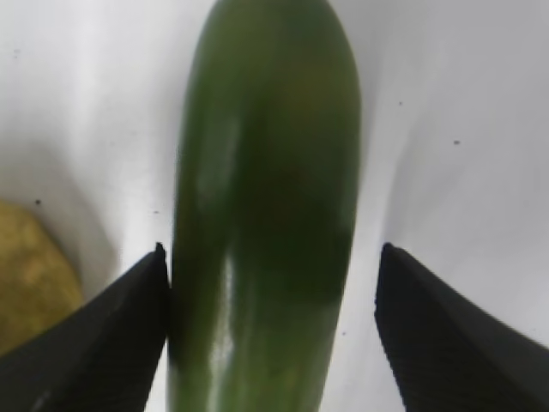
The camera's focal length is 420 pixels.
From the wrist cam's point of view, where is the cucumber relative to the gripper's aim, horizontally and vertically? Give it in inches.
0.0 inches to the left / 1.4 inches up

